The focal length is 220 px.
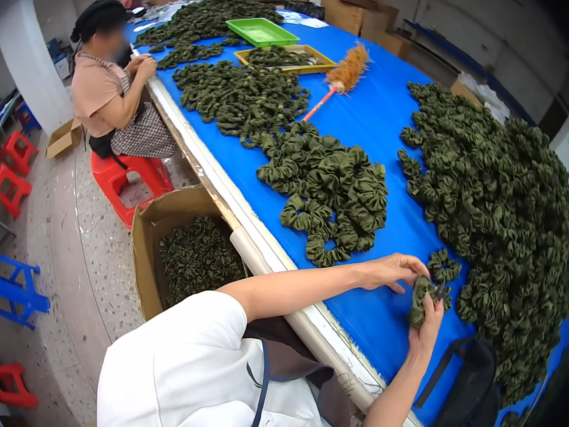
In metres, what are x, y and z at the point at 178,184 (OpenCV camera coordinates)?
(-0.718, -0.200, 1.387)

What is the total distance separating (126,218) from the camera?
1.13 metres

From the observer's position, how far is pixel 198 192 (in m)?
0.86

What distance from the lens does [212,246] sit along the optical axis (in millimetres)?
966

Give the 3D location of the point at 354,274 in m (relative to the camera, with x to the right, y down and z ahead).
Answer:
(0.120, 0.103, 0.358)

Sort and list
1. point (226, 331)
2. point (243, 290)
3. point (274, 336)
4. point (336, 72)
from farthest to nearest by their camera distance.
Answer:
1. point (336, 72)
2. point (274, 336)
3. point (243, 290)
4. point (226, 331)

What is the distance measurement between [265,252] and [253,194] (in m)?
0.14

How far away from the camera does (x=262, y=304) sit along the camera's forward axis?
0.35 meters

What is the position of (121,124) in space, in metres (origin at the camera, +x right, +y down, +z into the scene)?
(-0.654, -0.366, 0.677)

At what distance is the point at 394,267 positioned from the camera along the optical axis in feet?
1.18

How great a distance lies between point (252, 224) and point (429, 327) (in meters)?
0.42

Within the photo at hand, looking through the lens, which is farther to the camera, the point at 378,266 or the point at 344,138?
the point at 344,138

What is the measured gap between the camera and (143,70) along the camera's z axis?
0.66m

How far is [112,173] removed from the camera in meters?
0.83

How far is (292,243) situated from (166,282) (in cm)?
71.6

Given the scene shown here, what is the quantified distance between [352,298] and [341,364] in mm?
135

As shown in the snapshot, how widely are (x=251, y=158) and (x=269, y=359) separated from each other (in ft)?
1.50

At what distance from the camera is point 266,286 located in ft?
1.14

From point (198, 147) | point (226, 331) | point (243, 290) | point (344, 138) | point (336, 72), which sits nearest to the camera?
point (226, 331)

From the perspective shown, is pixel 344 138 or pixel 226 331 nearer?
pixel 226 331

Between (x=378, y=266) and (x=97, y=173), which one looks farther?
(x=97, y=173)

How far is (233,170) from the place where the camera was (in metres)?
0.53

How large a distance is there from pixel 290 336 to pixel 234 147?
0.52 meters
